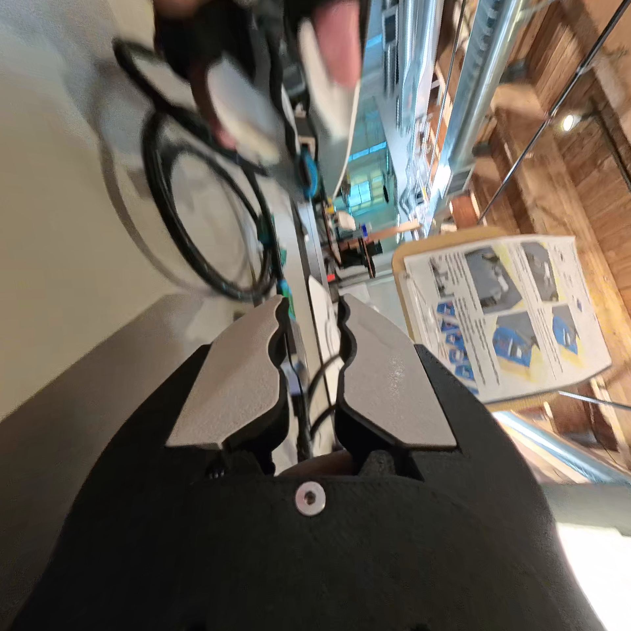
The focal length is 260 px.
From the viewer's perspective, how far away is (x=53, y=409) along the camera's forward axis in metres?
0.084

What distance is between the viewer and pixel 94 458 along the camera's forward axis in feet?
0.301

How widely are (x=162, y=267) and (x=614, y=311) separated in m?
3.841

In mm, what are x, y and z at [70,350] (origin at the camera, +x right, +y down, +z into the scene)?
(-86, 12, 92)

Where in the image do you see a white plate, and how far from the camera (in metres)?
(321, 317), 0.452 metres

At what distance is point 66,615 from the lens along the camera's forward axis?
0.038m

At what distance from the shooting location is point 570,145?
108.17 inches

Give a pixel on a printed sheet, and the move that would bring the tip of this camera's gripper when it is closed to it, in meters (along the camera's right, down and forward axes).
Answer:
(495, 314), offset (0.324, 0.006, 0.330)

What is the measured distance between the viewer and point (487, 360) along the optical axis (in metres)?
0.461

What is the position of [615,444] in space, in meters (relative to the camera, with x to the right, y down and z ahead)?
(3.416, 1.464, 3.013)

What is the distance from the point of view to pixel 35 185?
0.309ft

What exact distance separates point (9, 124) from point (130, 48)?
0.349 ft

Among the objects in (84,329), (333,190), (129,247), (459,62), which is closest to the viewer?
(84,329)

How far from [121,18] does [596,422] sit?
4949 millimetres

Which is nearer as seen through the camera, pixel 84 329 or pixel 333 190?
pixel 84 329

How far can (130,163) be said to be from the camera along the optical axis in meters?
0.137

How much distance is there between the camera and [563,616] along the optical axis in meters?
0.040

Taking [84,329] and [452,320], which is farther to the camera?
[452,320]

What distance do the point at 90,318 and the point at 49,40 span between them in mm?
120
